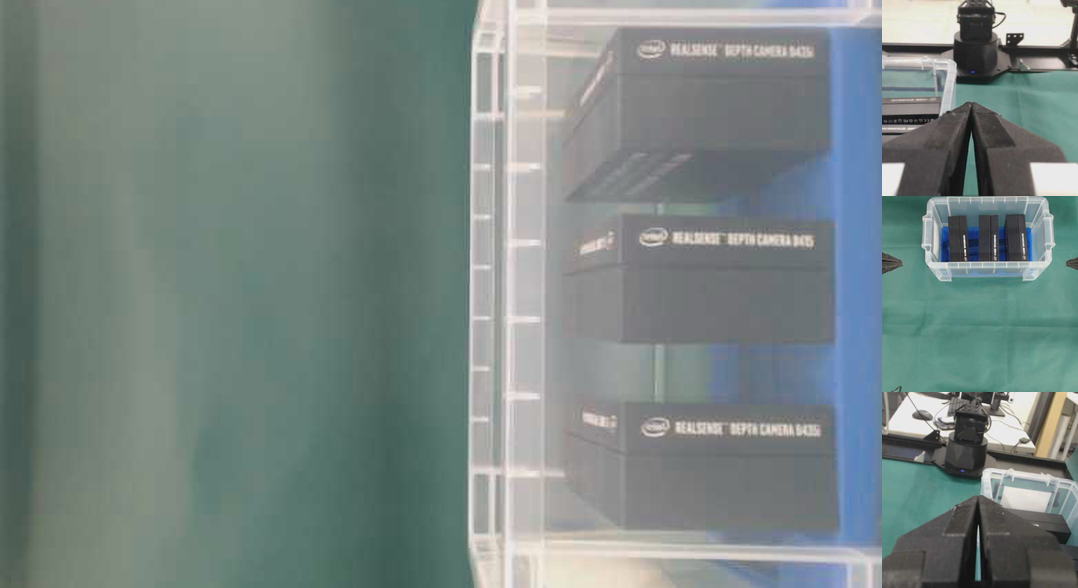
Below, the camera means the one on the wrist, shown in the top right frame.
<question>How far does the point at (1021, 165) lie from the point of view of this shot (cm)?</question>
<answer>8.0 centimeters.</answer>
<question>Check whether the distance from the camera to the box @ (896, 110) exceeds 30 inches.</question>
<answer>No.</answer>
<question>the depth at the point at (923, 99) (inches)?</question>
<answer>20.6 inches.</answer>
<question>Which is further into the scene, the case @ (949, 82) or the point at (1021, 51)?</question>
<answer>The point at (1021, 51).</answer>
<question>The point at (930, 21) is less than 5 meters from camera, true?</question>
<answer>Yes.</answer>
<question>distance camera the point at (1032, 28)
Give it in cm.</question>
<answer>276.1 centimeters.</answer>
